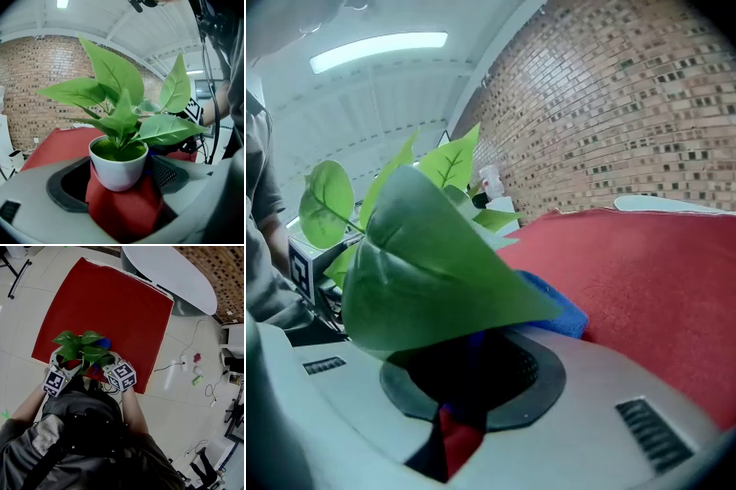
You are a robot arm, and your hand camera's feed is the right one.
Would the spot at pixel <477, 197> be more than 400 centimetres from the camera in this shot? no
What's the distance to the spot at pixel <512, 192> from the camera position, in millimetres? 2303 millimetres
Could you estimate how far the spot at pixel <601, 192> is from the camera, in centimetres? 120.8 centimetres
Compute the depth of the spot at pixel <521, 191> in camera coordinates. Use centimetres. 213.2 centimetres
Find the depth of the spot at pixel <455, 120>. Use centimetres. 261.6 centimetres
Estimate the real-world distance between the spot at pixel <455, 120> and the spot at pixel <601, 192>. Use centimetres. 324.0 centimetres
